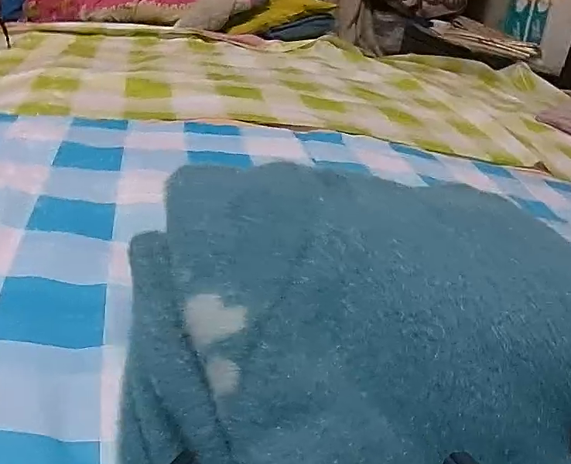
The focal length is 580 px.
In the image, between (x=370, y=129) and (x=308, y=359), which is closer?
(x=308, y=359)

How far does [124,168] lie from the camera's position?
438mm

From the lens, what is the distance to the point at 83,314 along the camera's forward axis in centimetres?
25.9

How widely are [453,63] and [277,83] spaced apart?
700 mm

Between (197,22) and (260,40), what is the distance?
0.46 meters

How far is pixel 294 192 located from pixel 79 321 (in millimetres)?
115

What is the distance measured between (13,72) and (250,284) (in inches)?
25.77

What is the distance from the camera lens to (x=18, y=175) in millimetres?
392

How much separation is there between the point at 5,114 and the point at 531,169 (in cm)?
62.3

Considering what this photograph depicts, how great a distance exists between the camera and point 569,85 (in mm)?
1469

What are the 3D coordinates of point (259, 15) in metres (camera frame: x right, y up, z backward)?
(-0.088, 0.680, -1.712)

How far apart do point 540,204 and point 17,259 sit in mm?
514

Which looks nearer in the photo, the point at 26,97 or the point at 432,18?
the point at 26,97

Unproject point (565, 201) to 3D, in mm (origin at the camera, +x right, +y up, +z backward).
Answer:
(328, 46, -625)

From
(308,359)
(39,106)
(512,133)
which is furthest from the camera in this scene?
(512,133)

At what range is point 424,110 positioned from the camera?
2.709ft

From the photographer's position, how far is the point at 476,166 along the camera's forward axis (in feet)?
2.10

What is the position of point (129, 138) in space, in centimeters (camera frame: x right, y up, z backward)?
(-14.0, 8.7, -50.4)

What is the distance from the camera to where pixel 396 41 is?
1981mm

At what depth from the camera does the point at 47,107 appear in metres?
0.55

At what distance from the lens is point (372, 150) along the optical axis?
593 millimetres

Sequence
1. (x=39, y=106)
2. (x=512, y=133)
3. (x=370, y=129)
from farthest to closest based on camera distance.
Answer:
(x=512, y=133), (x=370, y=129), (x=39, y=106)
